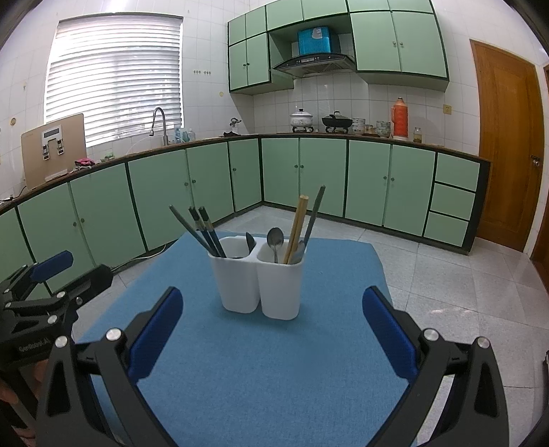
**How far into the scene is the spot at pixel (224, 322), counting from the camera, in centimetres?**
35.4 cm

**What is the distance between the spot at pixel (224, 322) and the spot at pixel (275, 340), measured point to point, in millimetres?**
98 mm

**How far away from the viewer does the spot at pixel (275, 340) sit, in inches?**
12.5 in

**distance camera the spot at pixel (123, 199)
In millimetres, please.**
1244 mm

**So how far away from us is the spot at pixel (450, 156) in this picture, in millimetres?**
1150 mm

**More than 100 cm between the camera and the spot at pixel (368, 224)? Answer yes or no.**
Yes

